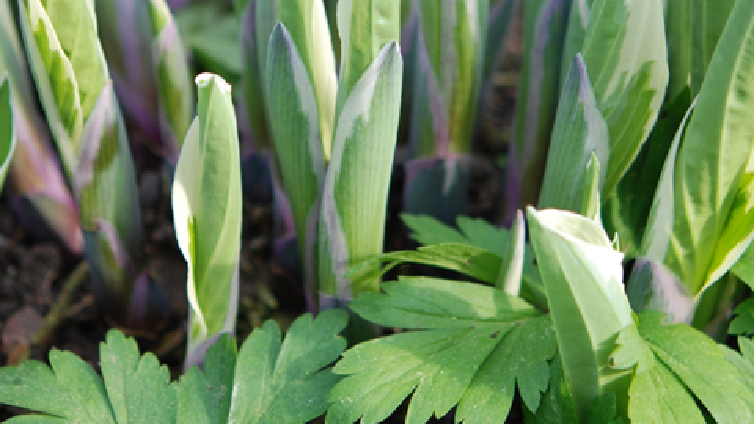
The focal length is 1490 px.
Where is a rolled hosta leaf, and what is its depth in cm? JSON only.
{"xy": [74, 71], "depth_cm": 34.6}
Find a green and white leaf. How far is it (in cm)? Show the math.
Location: (211, 212)
Edges: (192, 360), (211, 74)
Apparent size = √((211 − 192)² + (360 − 74)²) = 287 px
Actual size ≈ 6.3 cm
Distance from the camera = focal length × actual size / apparent size = 1490 × 6.3 / 287 = 32.7 cm
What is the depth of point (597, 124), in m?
0.332
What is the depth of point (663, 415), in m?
0.310
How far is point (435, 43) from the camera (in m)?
0.359
